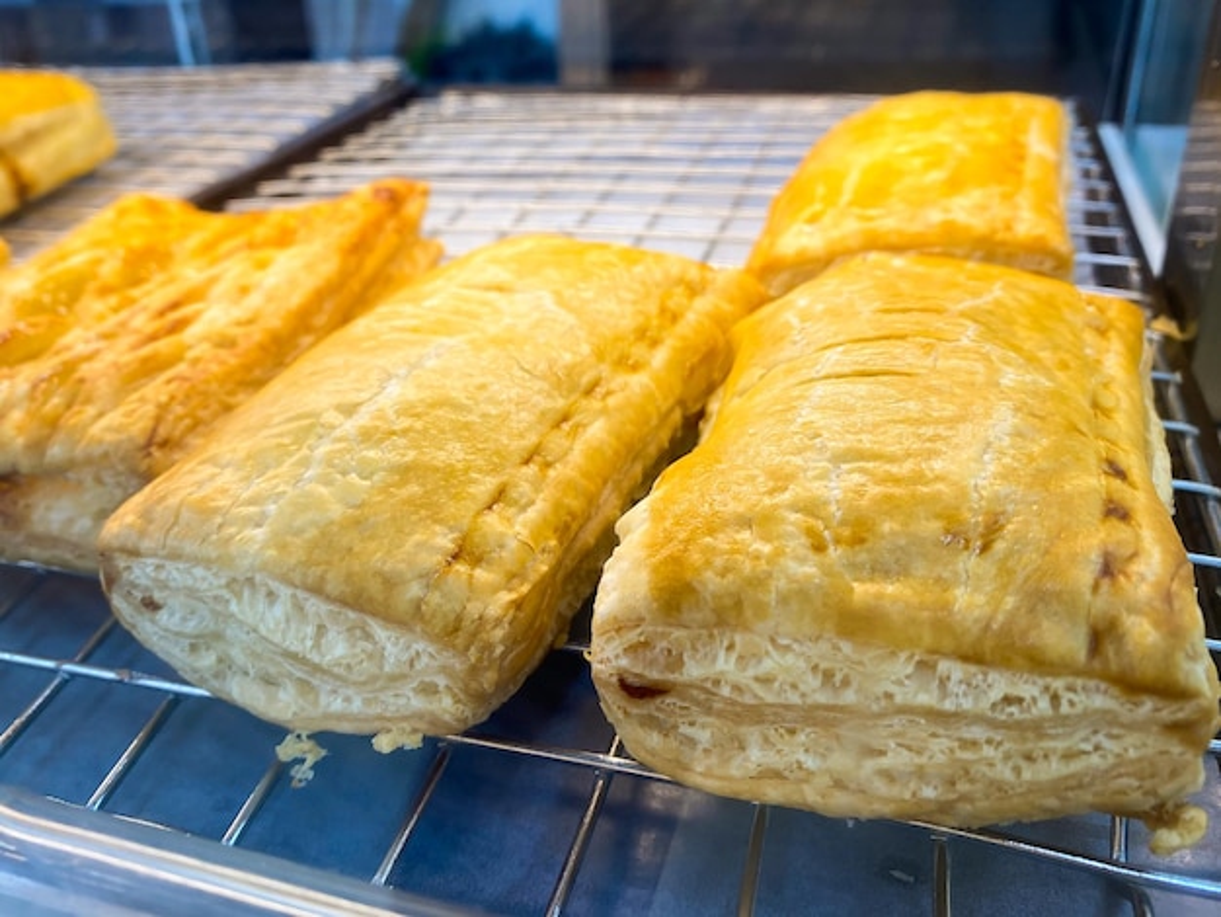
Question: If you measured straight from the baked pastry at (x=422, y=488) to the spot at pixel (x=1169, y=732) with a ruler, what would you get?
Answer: About 0.121m.

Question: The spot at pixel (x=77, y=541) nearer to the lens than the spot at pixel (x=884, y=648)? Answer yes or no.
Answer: No.

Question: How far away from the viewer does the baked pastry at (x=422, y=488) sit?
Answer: About 0.274m.

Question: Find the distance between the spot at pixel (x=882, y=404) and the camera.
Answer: About 0.273m.

